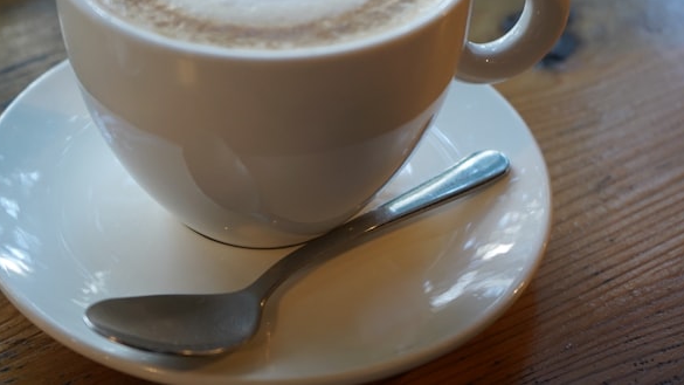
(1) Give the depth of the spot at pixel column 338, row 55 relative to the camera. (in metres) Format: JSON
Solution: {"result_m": 0.398}
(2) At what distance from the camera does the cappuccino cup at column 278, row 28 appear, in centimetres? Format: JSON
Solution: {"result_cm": 41.3}
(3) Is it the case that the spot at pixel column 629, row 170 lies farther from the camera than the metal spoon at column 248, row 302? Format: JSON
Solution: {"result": true}
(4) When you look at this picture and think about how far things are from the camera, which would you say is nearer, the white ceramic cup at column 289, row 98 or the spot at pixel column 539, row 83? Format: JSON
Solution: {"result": "white ceramic cup at column 289, row 98"}
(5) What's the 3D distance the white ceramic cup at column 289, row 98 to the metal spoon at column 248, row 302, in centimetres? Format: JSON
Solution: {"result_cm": 5.4}
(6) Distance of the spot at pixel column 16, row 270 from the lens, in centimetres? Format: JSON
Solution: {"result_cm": 42.2}
